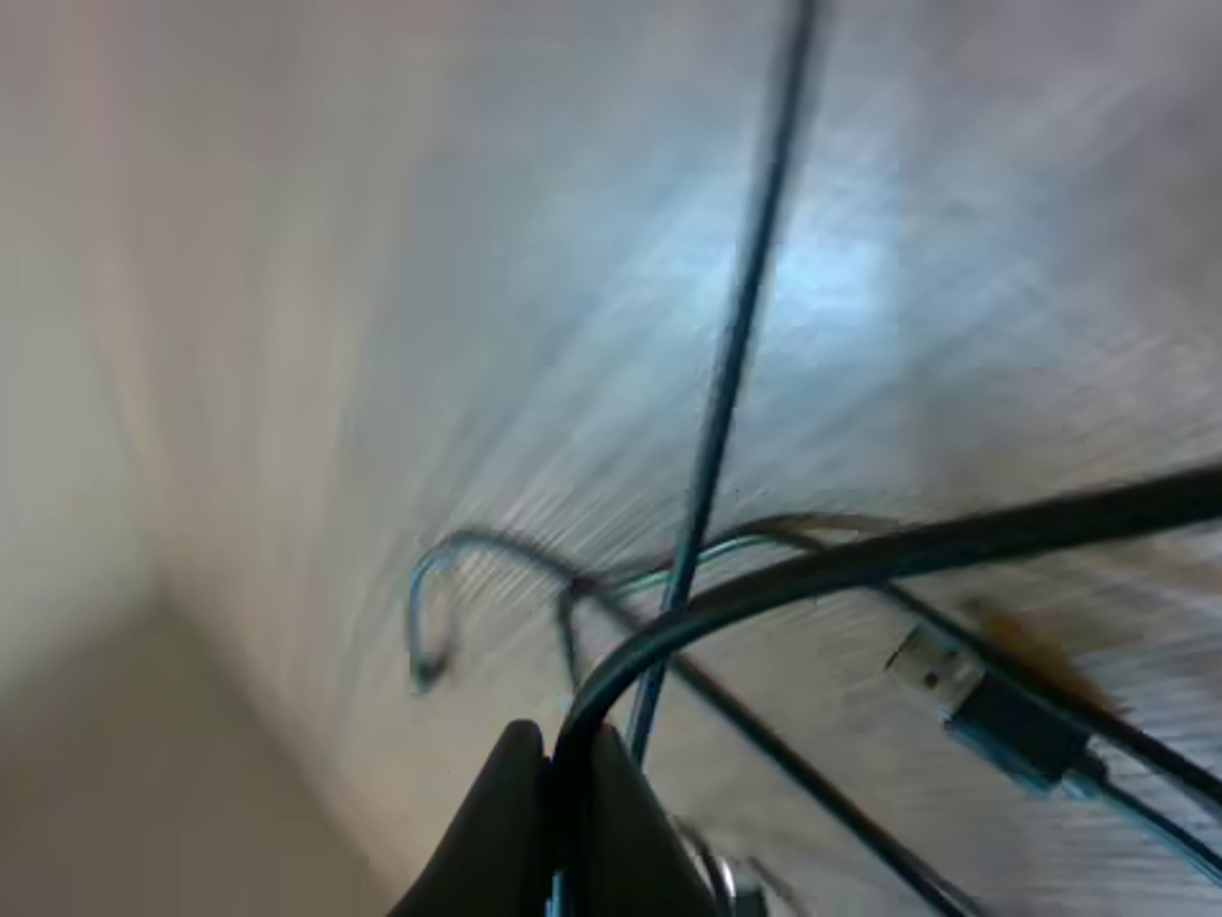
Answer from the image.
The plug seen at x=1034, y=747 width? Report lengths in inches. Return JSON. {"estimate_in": 0.5}
